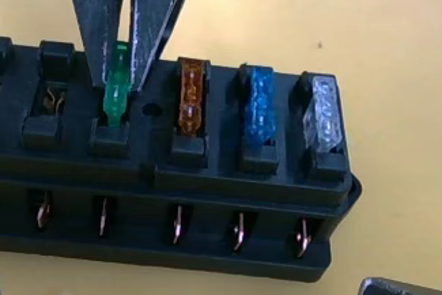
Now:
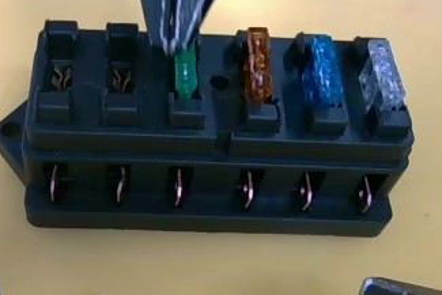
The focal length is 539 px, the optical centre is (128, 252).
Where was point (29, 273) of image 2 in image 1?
out of view
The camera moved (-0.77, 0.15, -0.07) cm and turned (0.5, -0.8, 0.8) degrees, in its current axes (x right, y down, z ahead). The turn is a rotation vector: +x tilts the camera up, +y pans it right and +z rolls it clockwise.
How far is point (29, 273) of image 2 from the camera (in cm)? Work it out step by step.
Match in image 1: out of view, so can't triangulate
Estimated depth ~ 13.5 cm
